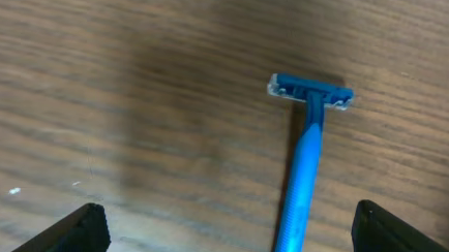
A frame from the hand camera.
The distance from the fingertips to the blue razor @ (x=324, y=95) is 3.7 inches.
